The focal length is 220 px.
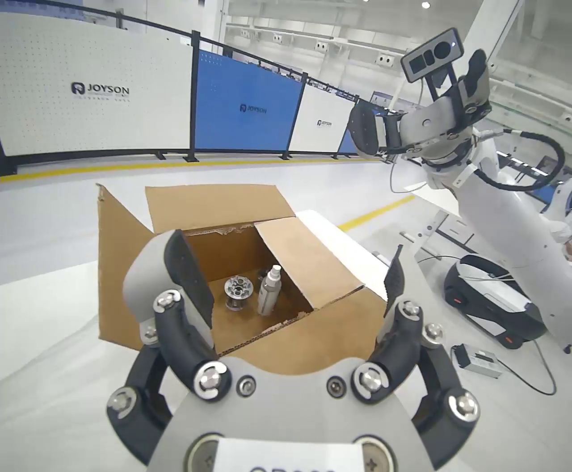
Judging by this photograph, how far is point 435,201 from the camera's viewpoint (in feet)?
4.72

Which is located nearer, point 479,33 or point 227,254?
point 227,254

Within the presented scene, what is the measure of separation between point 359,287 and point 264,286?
0.18m

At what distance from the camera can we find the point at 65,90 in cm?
143.0

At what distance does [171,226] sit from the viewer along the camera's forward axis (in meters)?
0.37

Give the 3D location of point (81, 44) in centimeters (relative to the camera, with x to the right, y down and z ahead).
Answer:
(-151.2, -137.6, 133.8)

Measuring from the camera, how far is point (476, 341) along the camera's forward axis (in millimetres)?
1392

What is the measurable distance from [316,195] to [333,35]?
18.345 ft

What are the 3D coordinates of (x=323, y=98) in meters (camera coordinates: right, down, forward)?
(0.487, -2.123, 3.228)

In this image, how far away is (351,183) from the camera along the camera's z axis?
3.42 m

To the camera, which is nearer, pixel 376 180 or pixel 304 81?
pixel 304 81

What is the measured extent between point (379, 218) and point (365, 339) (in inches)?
101.74

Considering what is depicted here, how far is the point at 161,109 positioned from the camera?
1.95 metres

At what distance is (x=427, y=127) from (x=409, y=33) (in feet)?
23.23

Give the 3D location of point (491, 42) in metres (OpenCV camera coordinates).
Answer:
(4.455, -4.343, 4.066)

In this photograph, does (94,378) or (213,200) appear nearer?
(94,378)

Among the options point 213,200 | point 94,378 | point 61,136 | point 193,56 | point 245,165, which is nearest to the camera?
point 94,378

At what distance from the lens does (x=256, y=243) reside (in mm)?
513

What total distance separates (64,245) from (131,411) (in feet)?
5.47

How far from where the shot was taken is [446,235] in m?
2.69

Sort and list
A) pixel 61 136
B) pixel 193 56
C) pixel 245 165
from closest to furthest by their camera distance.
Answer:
pixel 61 136 → pixel 193 56 → pixel 245 165

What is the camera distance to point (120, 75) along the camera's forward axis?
160.4 centimetres

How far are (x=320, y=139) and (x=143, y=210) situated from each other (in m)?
3.14
